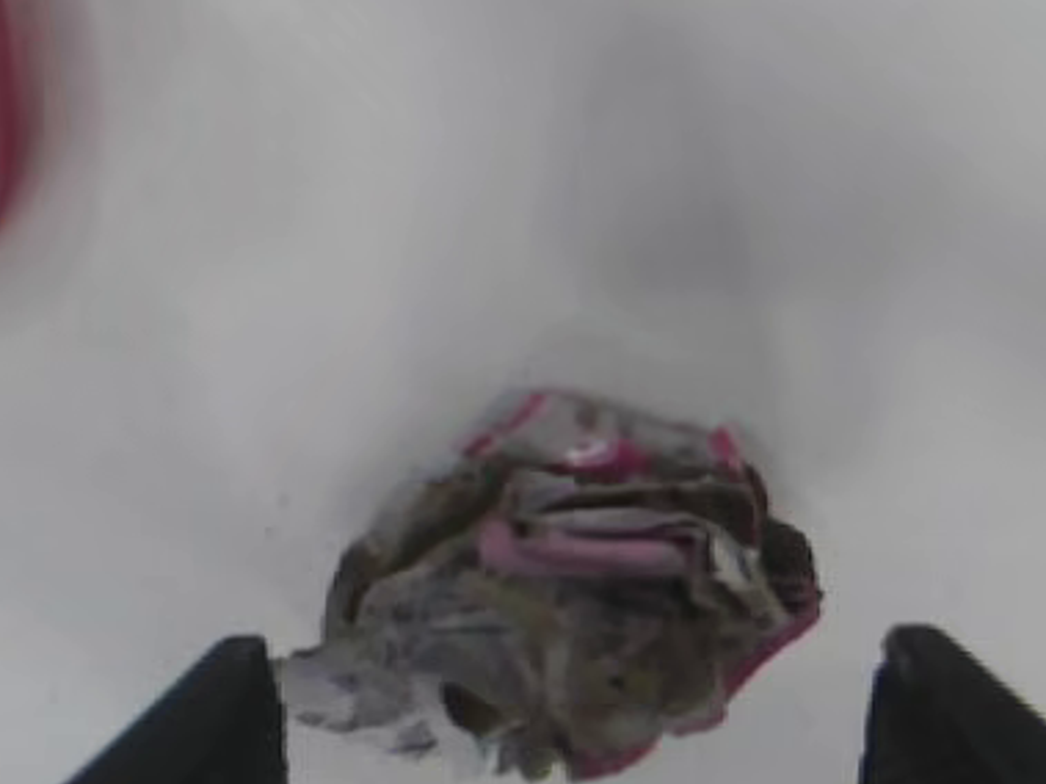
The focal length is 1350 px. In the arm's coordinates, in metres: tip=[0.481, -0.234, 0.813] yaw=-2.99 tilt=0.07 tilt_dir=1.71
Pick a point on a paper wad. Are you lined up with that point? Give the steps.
Paper wad: at (556, 581)
Going straight down, the gripper lands at: (565, 669)
Offset right in the picture ≈ 0.000 m
Offset up in the picture ≈ 0.005 m
Picture right, in the arm's axes = (cos(yaw), sin(yaw)) = (cos(-2.99), sin(-2.99)) = (-0.989, -0.151)
Picture up, in the arm's axes = (-sin(yaw), cos(yaw)) = (0.151, -0.989)
Move = offset right × picture right + offset up × picture up = 0.000 × (-0.989, -0.151) + 0.005 × (0.151, -0.989) = (0.001, -0.005) m
Target = tip + move = (0.481, -0.234) + (0.001, -0.005) = (0.482, -0.239) m
Distance to move = √(0.001² + (-0.005)²) = 0.005 m
Lined up (within 0.02 m)? 0.005 < 0.02, so yes
